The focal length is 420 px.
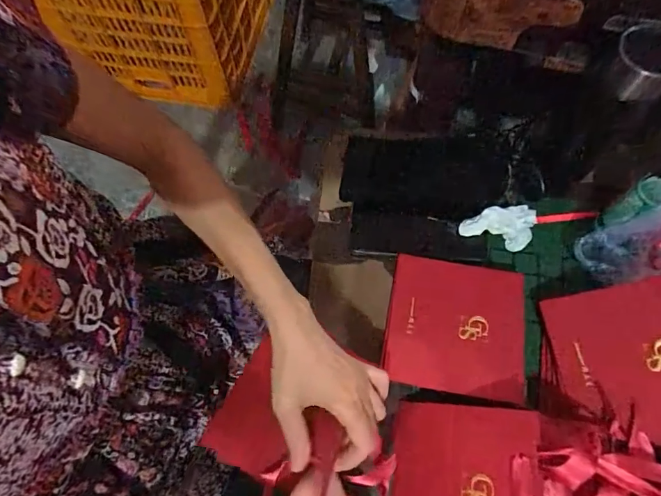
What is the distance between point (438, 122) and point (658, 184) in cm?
24.8

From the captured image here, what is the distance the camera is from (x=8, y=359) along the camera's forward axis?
0.254m

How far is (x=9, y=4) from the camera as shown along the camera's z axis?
26.1 cm

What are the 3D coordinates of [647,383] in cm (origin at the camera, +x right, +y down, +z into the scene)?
(29.0, 12.4, 38.6)

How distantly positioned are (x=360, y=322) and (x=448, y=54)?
324 millimetres

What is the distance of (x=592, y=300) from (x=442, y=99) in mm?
290

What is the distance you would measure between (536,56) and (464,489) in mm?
427

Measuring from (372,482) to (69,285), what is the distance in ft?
0.993

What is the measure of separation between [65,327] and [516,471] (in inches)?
14.39

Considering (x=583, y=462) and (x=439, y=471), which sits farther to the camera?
(x=439, y=471)

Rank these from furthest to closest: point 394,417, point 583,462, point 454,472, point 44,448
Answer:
1. point 394,417
2. point 454,472
3. point 583,462
4. point 44,448

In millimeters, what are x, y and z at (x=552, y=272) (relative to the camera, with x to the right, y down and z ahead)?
(264, 29, 501)

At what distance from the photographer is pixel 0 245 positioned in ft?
0.779

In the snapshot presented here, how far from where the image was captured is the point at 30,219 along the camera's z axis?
25.5 cm

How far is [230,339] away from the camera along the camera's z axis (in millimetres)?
555

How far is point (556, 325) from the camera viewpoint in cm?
43.9

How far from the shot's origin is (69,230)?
11.42 inches

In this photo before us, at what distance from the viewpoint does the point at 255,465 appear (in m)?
0.385

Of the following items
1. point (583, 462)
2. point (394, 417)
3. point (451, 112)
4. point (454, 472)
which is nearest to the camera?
point (583, 462)

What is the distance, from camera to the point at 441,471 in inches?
15.36

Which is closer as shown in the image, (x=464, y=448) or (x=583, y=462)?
(x=583, y=462)

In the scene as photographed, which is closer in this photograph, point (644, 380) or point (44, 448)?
point (44, 448)

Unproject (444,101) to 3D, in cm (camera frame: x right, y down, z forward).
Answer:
(14.4, -18.5, 53.3)
